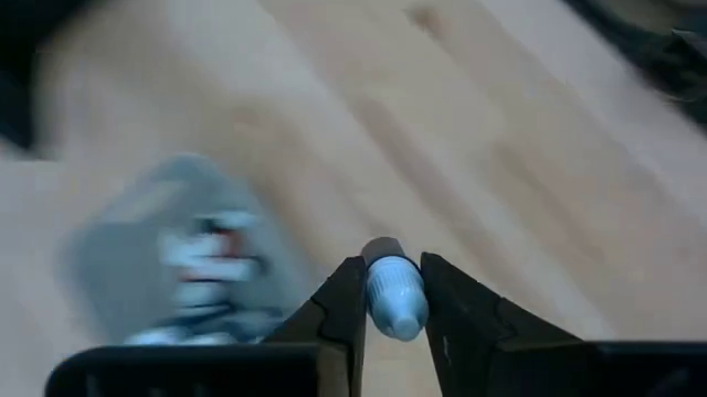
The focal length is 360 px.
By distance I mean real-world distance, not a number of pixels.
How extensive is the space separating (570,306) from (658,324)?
0.057 metres

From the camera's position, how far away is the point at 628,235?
0.256m

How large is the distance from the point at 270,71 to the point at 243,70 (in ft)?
0.089

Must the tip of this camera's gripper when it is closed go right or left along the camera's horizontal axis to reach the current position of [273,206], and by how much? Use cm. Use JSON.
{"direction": "left", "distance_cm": 8.3}

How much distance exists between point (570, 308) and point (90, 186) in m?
0.445

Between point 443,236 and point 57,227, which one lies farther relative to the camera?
point 57,227

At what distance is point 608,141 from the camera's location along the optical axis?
26.5 centimetres

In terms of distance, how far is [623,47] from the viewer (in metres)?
0.268

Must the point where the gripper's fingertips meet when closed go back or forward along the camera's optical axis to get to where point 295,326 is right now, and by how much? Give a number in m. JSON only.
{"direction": "back", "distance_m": 0.046}

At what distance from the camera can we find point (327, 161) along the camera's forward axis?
12.13 inches

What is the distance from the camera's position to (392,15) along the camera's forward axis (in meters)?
0.308

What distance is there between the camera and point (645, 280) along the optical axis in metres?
0.251

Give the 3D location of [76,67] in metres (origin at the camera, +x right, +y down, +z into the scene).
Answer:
(-0.295, -0.142, 0.373)

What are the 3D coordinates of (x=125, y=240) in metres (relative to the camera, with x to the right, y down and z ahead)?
(-0.222, 0.037, 0.341)

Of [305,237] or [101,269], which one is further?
[101,269]

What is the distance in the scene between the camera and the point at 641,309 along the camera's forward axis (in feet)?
0.820

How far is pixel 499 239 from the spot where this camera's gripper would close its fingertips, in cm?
19.3

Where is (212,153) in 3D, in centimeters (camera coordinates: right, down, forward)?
(-13.4, -4.5, 33.1)

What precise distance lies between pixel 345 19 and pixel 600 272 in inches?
11.46

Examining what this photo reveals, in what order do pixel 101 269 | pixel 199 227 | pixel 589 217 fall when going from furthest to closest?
pixel 101 269
pixel 199 227
pixel 589 217

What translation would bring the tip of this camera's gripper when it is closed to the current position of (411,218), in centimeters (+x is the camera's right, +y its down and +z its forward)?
(3.4, -0.6, 18.0)

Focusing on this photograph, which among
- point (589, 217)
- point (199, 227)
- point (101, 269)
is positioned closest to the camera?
point (589, 217)

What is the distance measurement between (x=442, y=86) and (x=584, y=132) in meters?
0.114

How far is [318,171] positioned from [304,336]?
255 millimetres

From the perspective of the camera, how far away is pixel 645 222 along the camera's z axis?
0.836 feet

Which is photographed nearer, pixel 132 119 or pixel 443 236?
pixel 443 236

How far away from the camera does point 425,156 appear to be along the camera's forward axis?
29.2 cm
